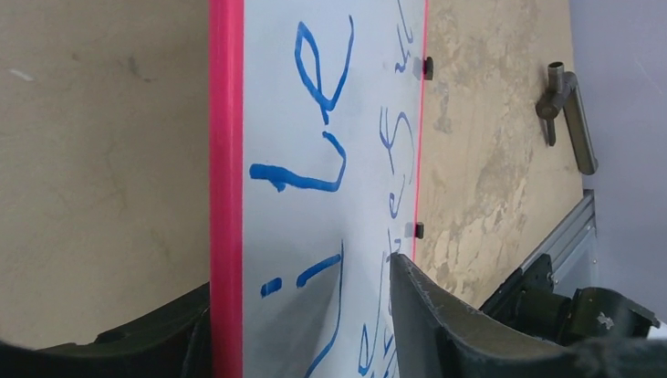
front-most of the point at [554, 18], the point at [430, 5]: The point at [430, 5].
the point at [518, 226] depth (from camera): 541mm.
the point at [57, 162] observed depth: 219mm.
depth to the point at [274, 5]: 91mm.
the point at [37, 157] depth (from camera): 213mm.
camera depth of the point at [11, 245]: 209mm.
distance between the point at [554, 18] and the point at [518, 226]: 309mm.
